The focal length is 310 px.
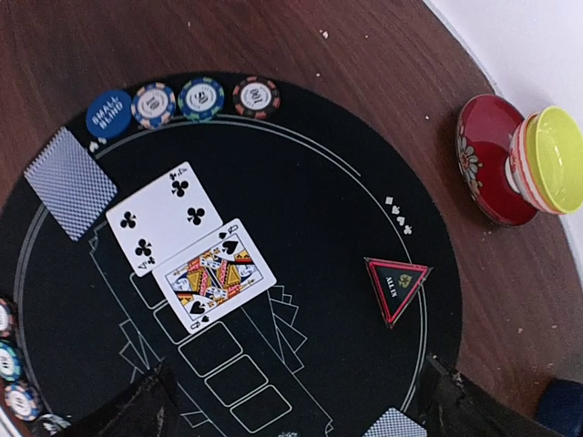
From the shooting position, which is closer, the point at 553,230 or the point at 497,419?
the point at 497,419

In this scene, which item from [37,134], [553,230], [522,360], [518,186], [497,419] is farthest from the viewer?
[553,230]

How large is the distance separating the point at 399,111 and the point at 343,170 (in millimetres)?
93

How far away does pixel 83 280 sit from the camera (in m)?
0.22

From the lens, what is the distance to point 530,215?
0.946 feet

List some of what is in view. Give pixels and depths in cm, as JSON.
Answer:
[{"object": "blue small-blind disc", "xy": [109, 114], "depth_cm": 23.3}, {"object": "red saucer", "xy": [483, 173], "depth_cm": 29.4}, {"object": "yellow-green bowl", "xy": [551, 155], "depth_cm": 26.4}, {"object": "red all-in triangle", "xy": [393, 284], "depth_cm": 25.9}]

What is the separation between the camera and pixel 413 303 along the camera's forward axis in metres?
0.27

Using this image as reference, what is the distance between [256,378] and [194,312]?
76mm

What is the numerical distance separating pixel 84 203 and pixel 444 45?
0.43 meters

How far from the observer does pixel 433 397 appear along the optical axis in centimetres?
8.1

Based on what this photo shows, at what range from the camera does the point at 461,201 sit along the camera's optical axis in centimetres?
29.2

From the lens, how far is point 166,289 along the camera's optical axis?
0.753ft

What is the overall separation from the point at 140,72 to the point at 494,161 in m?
0.39

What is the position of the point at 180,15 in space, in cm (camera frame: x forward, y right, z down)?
(26.1, -12.0, -21.0)

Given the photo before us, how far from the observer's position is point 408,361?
0.26m

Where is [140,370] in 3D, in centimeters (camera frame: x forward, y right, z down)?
(21.8, -13.2, 13.2)

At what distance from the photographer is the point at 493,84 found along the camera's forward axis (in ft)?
1.07

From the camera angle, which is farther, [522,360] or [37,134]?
[522,360]
